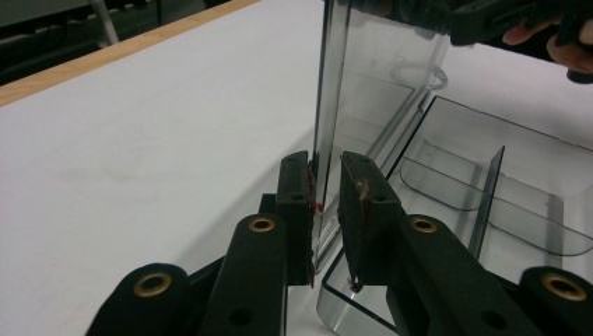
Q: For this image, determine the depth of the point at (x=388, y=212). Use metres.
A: Close to 0.075 metres.
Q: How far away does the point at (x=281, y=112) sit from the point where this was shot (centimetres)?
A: 28.6 centimetres or so.
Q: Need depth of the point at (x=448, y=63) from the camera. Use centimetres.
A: Around 37.3 centimetres.
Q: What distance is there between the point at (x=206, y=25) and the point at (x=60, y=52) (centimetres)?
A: It's about 153.1 centimetres.
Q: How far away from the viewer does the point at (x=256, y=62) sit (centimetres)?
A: Somewhere near 35.1 centimetres.
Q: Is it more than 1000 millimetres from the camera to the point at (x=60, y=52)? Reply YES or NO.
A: YES
